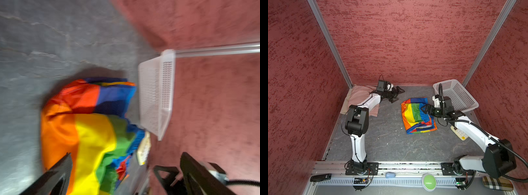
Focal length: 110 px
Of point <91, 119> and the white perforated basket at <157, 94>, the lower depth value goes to point <91, 119>.
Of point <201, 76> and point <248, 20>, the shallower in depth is point <248, 20>.
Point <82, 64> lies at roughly 0.223 meters from the camera.
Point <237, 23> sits 0.375 meters from the camera.
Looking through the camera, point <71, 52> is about 0.199 meters away.
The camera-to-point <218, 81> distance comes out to 0.600 meters.
